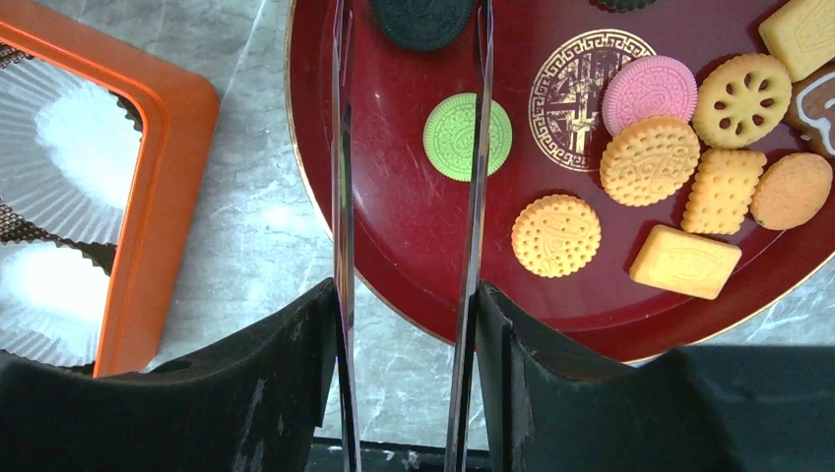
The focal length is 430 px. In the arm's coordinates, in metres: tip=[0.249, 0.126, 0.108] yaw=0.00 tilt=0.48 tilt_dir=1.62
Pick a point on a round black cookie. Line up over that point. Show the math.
Round black cookie: pixel (421, 24)
Where the gripper would land: (420, 201)
Error right in the picture ≈ 0.002 m
Error up in the picture ≈ 0.088 m
Picture right, in the arm's axes = (cos(yaw), sin(yaw)) = (cos(0.00), sin(0.00)) = (1.000, 0.000)
Picture up, in the arm's axes = (-sin(yaw), cos(yaw)) = (0.000, 1.000)
Move = error right * picture right + error up * picture up = 0.002 * (1.000, 0.000) + 0.088 * (0.000, 1.000) = (0.002, 0.088) m
Goal = tip + move = (0.249, 0.126) + (0.002, 0.088) = (0.251, 0.214) m
Distance to move = sqrt(0.002^2 + 0.088^2) = 0.088 m
Lined up before moving (within 0.02 m)? 0.088 >= 0.02, so no
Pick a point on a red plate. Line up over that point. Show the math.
Red plate: pixel (563, 46)
Where the gripper would land: (420, 201)
Error right in the picture ≈ 0.070 m
Error up in the picture ≈ 0.079 m
Picture right, in the arm's axes = (cos(yaw), sin(yaw)) = (cos(0.00), sin(0.00)) = (1.000, 0.000)
Picture up, in the arm's axes = (-sin(yaw), cos(yaw)) = (0.000, 1.000)
Move = error right * picture right + error up * picture up = 0.070 * (1.000, 0.000) + 0.079 * (0.000, 1.000) = (0.070, 0.079) m
Goal = tip + move = (0.249, 0.126) + (0.070, 0.079) = (0.319, 0.205) m
Distance to move = sqrt(0.070^2 + 0.079^2) = 0.106 m
Lined up before moving (within 0.02 m)? 0.106 >= 0.02, so no
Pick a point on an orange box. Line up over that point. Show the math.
Orange box: pixel (172, 95)
Where the gripper would land: (420, 201)
Error right in the picture ≈ -0.104 m
Error up in the picture ≈ 0.060 m
Picture right, in the arm's axes = (cos(yaw), sin(yaw)) = (cos(0.00), sin(0.00)) = (1.000, 0.000)
Picture up, in the arm's axes = (-sin(yaw), cos(yaw)) = (0.000, 1.000)
Move = error right * picture right + error up * picture up = -0.104 * (1.000, 0.000) + 0.060 * (0.000, 1.000) = (-0.104, 0.060) m
Goal = tip + move = (0.249, 0.126) + (-0.104, 0.060) = (0.145, 0.186) m
Distance to move = sqrt((-0.104)^2 + 0.060^2) = 0.120 m
Lined up before moving (within 0.02 m)? 0.120 >= 0.02, so no
